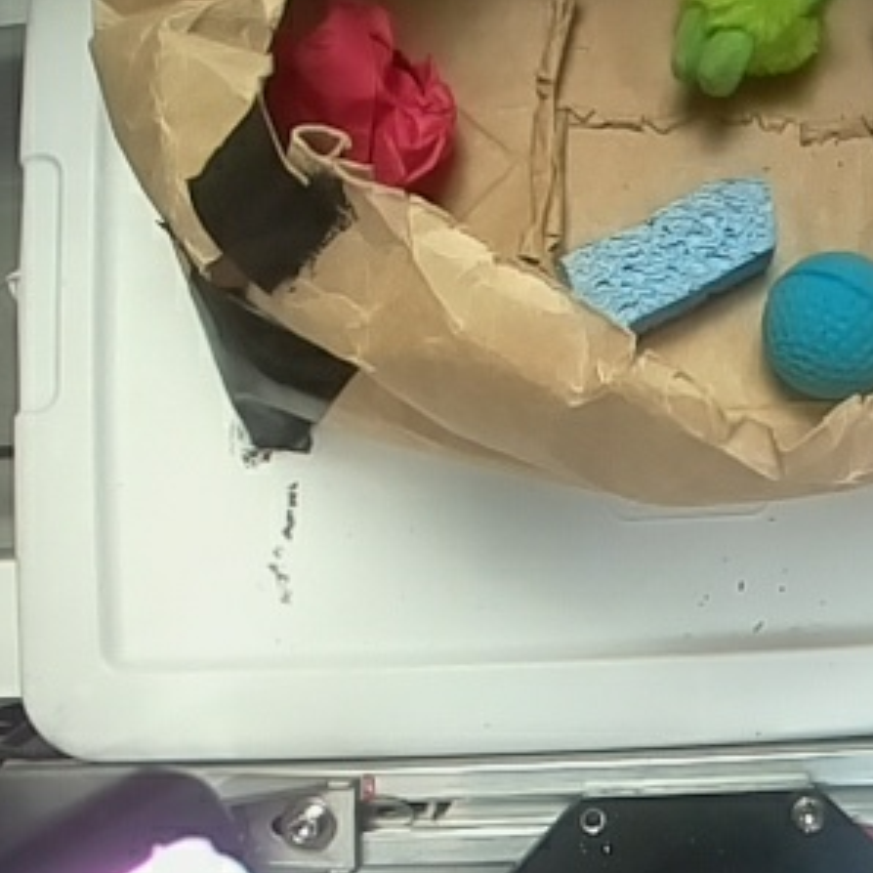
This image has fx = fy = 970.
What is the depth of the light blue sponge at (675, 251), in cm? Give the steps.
Physical size ≈ 2.9 cm
Opposite edges: (656, 212), (700, 302)
Apparent size = √((700 - 656)² + (302 - 212)²) = 100 px
Depth = focal length · physical size / apparent size = 970 · 2.9 / 100 = 28.1 cm
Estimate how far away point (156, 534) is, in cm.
29.6
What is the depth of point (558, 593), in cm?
28.9
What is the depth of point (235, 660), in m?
0.291
